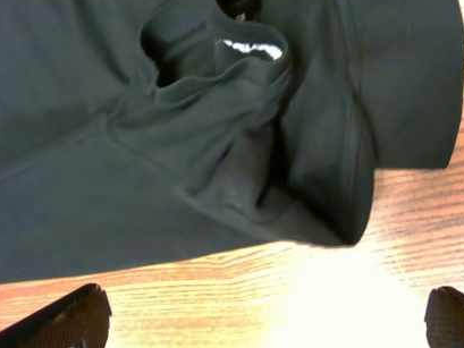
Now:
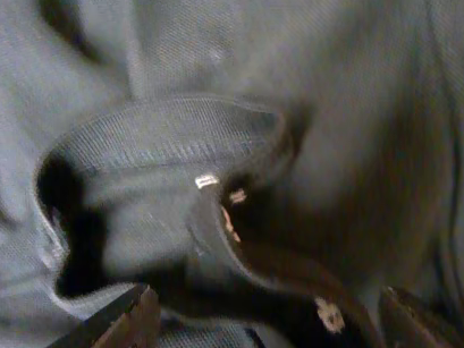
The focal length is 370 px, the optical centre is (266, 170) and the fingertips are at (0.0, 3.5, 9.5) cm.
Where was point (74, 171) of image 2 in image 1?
[155, 38]
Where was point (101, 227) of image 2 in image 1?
[174, 71]
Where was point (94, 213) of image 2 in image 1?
[170, 64]
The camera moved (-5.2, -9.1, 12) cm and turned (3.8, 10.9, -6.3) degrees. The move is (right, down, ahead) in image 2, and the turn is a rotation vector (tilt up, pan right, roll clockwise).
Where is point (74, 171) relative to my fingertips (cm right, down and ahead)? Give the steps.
Match in image 1: (155, 38)
Lens distortion: small
With the camera's turn undone = (155, 38) rotated by (-3.8, -10.9, 6.3) degrees = (92, 40)
Parallax in y = 40 - 171 = -131 px
Pixels from centre = 40 - 170 = -130 px
Depth = (focal length * move down - pixels from centre * move ahead) / parallax = (370 * (-9.1) - (-130) * 12) / (-131) = (-3367 - (-1560)) / (-131) = -1807 / (-131) = 13.8 cm
Right of the camera = (x - centre x) * depth / focal length = (74 - 266) * 13.8 / 370 = -7.2 cm
Down from the camera = (y - centre y) * depth / focal length = (171 - 170) * 13.8 / 370 = 0.0 cm
Offset = (right, down, depth) - fingertips = (-7.2, 0.0, 13.8) - (0.0, 3.5, 9.5) = (-7.2, -3.5, 4.3) cm
Between the fingers? no
